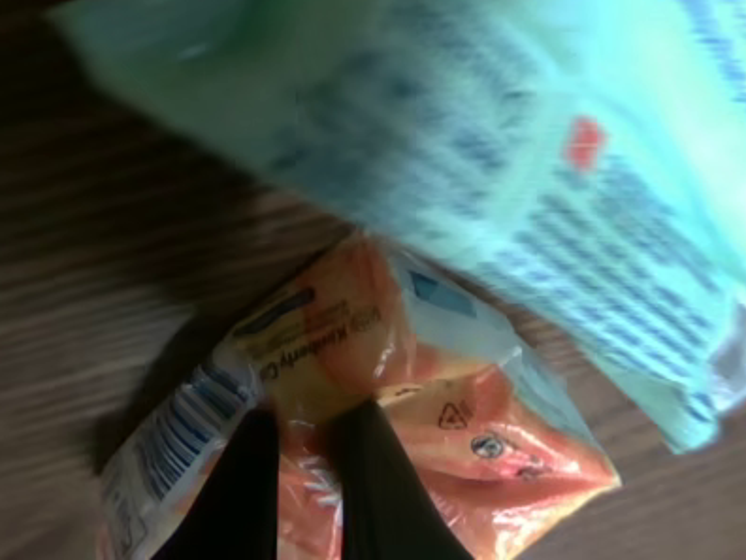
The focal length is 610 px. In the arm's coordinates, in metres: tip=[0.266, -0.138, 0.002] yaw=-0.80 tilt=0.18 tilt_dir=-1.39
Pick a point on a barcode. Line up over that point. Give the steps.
Barcode: at (196, 411)
Spot straight below the gripper: (291, 439)
Offset right in the picture: about -0.015 m
Offset up in the picture: about 0.002 m
Picture right, in the arm's axes = (cos(yaw), sin(yaw)) = (cos(-0.80), sin(-0.80)) = (0.697, -0.717)
Picture up, in the arm's axes = (-sin(yaw), cos(yaw)) = (0.717, 0.697)
Move = offset right * picture right + offset up * picture up = -0.015 * (0.697, -0.717) + 0.002 * (0.717, 0.697) = (-0.009, 0.012) m
New position = tip + move = (0.266, -0.138) + (-0.009, 0.012) = (0.257, -0.126) m
Distance to move = sqrt((-0.009)^2 + 0.012^2) = 0.015 m
Lined up before moving (within 0.02 m)? 0.015 < 0.02, so yes
